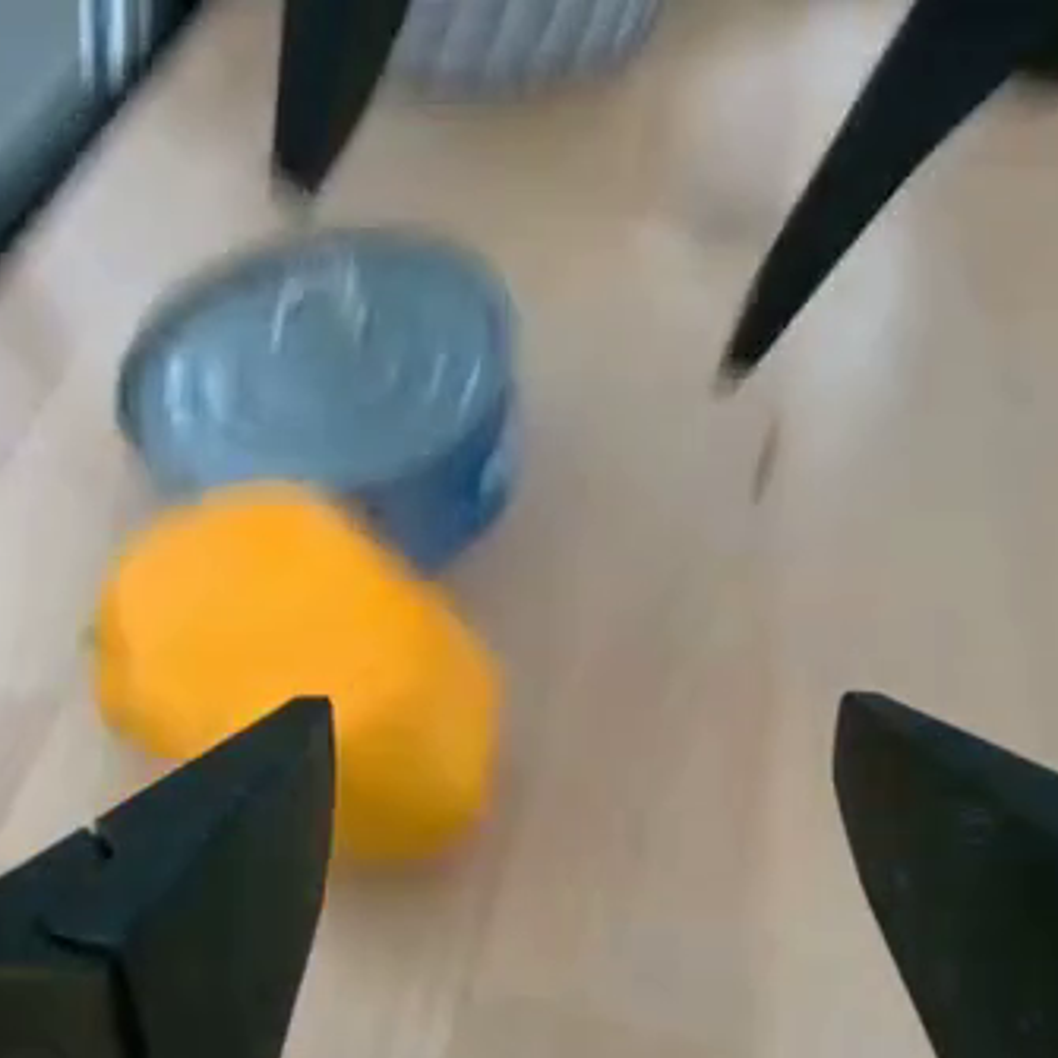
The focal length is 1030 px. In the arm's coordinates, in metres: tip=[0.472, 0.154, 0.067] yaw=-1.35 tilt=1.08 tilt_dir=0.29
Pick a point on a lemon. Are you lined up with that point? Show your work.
Lemon: at (298, 661)
Going straight down, the gripper lands at: (622, 981)
Gap right in the image ≈ -0.044 m
Gap up in the image ≈ 0.032 m
Image right, in the arm's axes = (cos(yaw), sin(yaw)) = (cos(-1.35), sin(-1.35)) = (0.219, -0.976)
Image up, in the arm's axes = (-sin(yaw), cos(yaw)) = (0.976, 0.219)
Move = gap right · image right + gap up · image up = -0.044 · (0.219, -0.976) + 0.032 · (0.976, 0.219) = (0.022, 0.050) m
Target = tip + move = (0.472, 0.154) + (0.022, 0.050) = (0.494, 0.204) m
Length of the move = √(0.022² + 0.050²) = 0.055 m
Lined up (within 0.02 m)? 0.055 ≥ 0.02, so no
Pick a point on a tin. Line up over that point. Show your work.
Tin: at (323, 361)
Going straight down, the gripper lands at: (622, 981)
Gap right in the image ≈ -0.054 m
Gap up in the image ≈ 0.121 m
Image right, in the arm's axes = (cos(yaw), sin(yaw)) = (cos(-1.35), sin(-1.35)) = (0.219, -0.976)
Image up, in the arm's axes = (-sin(yaw), cos(yaw)) = (0.976, 0.219)
Move = gap right · image right + gap up · image up = -0.054 · (0.219, -0.976) + 0.121 · (0.976, 0.219) = (0.106, 0.079) m
Target = tip + move = (0.472, 0.154) + (0.106, 0.079) = (0.578, 0.233) m
Length of the move = √(0.106² + 0.079²) = 0.132 m
Lined up before moving (within 0.02 m)? 0.132 ≥ 0.02, so no
